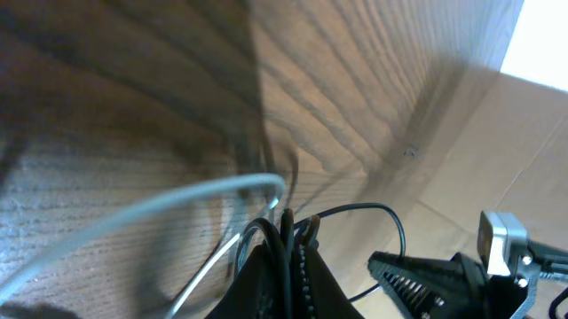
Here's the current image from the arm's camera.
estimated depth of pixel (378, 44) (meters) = 0.16
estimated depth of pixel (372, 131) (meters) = 0.23
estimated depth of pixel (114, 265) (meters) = 0.10
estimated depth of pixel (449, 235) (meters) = 0.80
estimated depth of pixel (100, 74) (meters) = 0.07
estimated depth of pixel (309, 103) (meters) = 0.14
